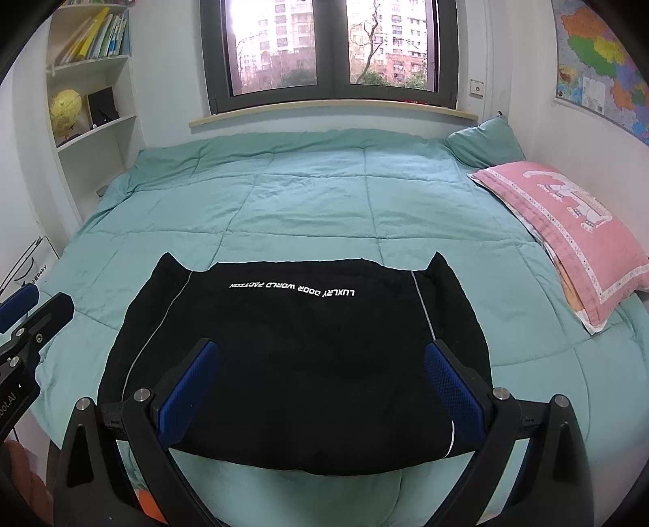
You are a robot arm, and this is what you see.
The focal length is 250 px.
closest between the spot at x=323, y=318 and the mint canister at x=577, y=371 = not in view
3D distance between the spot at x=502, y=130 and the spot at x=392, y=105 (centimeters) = 50
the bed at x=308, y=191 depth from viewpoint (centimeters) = 73
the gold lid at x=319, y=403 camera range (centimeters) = gold lid not visible
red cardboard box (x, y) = no red cardboard box in this image
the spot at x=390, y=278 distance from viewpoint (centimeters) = 35
